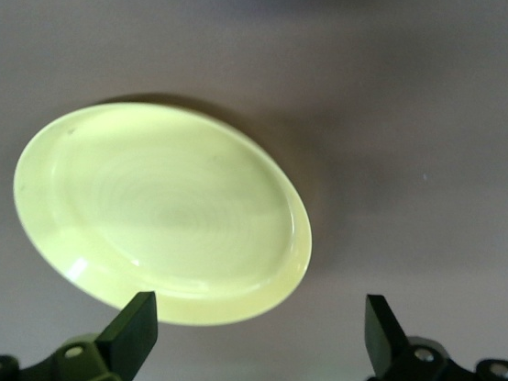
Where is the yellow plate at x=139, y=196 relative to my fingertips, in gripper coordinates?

Left: 8.4 cm, up: 3.6 cm, forward: 7.1 cm.

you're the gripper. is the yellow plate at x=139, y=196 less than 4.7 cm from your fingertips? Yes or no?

No.

